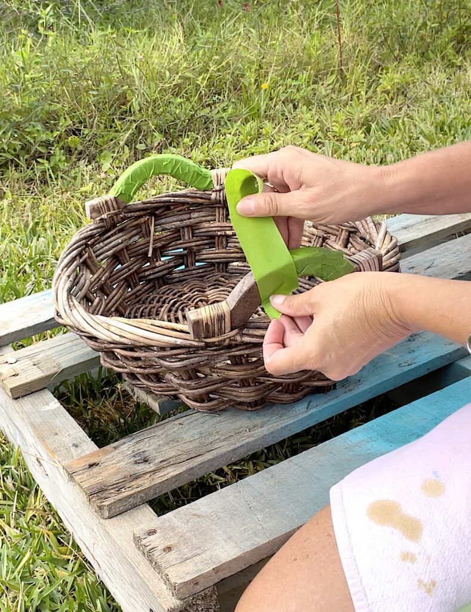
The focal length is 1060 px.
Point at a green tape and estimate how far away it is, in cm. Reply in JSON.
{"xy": [261, 241], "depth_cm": 98.9}
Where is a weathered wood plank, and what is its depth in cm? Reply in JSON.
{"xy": [237, 431], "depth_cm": 107.6}
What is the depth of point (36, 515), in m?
1.15
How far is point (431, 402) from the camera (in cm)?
111.1
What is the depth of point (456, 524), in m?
0.84
